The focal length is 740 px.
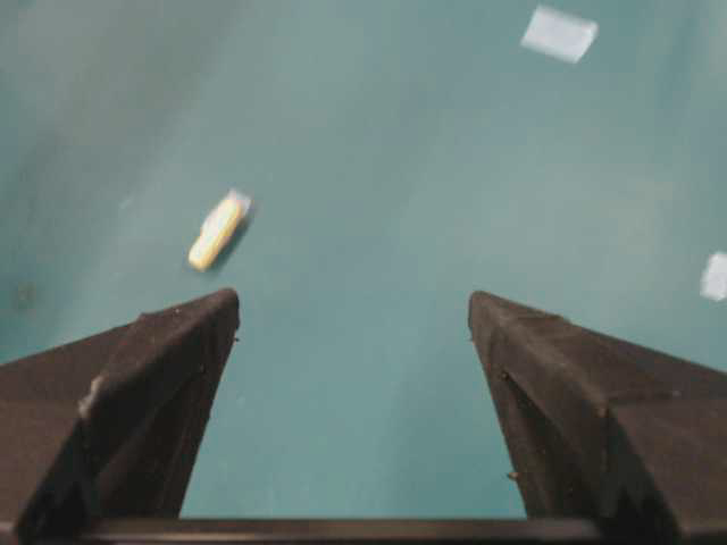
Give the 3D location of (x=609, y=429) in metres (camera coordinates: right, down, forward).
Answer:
(0.029, 0.017, 0.087)

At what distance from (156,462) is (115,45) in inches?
7.64

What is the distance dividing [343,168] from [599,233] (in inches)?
3.98

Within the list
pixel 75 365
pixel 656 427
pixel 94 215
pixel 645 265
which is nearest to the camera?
pixel 656 427

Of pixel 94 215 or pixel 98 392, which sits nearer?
pixel 98 392

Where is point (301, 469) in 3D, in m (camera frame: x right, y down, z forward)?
(-0.019, 0.062, 0.244)

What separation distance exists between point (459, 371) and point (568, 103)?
0.119m

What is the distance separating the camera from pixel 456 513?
248mm

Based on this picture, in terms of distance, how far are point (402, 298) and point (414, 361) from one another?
2.3 centimetres

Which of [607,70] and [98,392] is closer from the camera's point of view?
[98,392]

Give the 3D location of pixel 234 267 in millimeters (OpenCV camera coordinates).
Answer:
(-43, -5, 256)

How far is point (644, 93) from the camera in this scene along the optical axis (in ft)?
0.989

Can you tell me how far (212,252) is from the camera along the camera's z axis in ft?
0.816

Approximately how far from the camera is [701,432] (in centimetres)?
8.1

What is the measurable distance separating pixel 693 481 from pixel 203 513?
7.34 inches

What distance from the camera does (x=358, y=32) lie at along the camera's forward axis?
0.938ft

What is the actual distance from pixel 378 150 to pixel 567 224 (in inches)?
3.04

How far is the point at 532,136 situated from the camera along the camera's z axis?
0.288m

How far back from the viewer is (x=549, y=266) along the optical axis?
0.906 ft

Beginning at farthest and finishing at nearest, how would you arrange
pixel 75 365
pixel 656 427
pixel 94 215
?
pixel 94 215 > pixel 75 365 > pixel 656 427

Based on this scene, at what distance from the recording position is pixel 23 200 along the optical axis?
249 mm

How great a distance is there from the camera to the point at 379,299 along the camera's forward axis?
262 millimetres

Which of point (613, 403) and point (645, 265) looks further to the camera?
point (645, 265)
